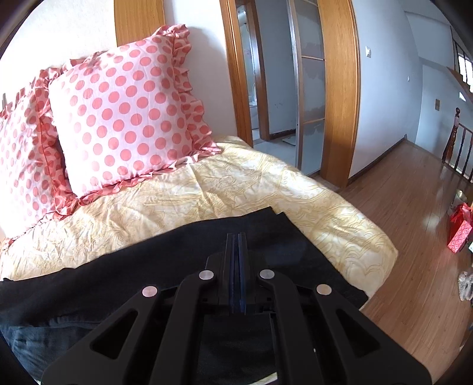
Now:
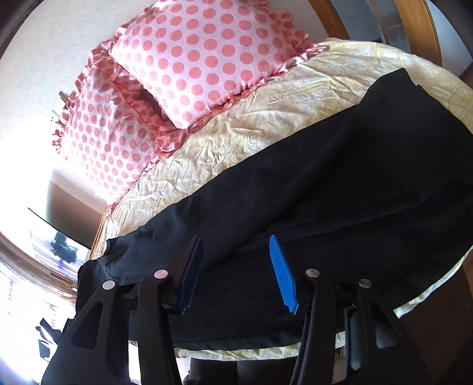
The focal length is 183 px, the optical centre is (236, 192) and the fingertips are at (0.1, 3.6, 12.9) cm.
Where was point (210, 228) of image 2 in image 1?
[72, 310]
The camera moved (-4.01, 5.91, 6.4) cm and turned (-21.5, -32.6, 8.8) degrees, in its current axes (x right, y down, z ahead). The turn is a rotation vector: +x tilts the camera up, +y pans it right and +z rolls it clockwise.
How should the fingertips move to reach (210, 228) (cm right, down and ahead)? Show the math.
In image 1: (72, 310)
Lens distortion: too large to triangulate
Depth ≈ 18.7 cm
Right of the camera = (x − centre x) × depth / focal length = (210 − 236) × 18.7 / 183 = -2.7 cm
Down from the camera = (y − centre y) × depth / focal length = (228 − 192) × 18.7 / 183 = 3.7 cm
From the fingertips = (right, down, depth) − fingertips = (-2.7, 3.7, 18.7) − (0.1, 3.6, 12.9) = (-2.8, 0.1, 5.8) cm
Would the fingertips close on that exact spot? no
